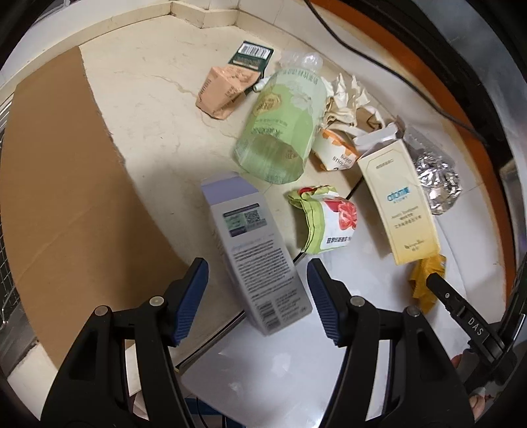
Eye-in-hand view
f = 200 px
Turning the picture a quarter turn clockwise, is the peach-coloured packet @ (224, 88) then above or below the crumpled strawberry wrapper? above
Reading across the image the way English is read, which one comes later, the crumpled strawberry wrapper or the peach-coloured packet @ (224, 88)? the crumpled strawberry wrapper
